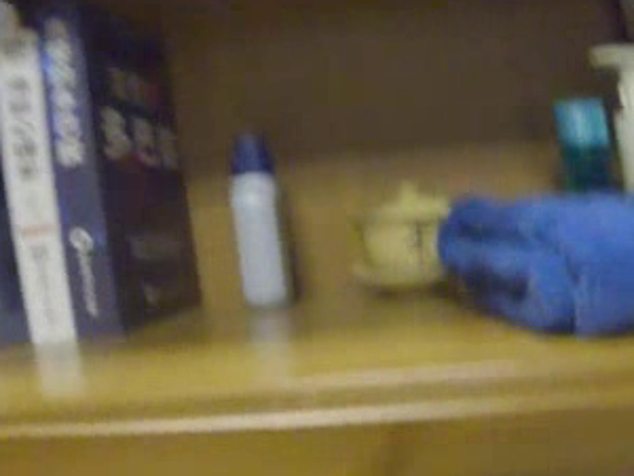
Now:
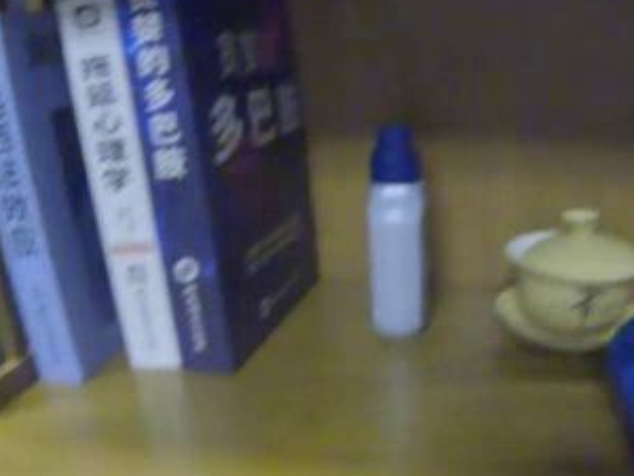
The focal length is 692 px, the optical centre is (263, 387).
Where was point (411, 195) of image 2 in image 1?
[266, 183]
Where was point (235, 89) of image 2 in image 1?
[124, 111]
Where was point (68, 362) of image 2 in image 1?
out of view
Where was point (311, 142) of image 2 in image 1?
[188, 181]
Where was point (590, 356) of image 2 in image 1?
[433, 281]
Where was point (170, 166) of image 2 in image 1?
[71, 156]
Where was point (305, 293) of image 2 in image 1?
[187, 306]
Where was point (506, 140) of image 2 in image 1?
[346, 159]
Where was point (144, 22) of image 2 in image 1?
[57, 45]
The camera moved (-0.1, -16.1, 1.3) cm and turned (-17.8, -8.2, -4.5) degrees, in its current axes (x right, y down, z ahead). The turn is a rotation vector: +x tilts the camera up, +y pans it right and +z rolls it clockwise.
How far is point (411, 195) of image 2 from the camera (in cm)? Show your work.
Same point in image 1: (266, 183)
Lens distortion: too large to triangulate
Estimated depth ≈ 35.3 cm
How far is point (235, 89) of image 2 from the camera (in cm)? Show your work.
Same point in image 1: (124, 111)
Lens distortion: too large to triangulate
Estimated depth ≈ 33.8 cm
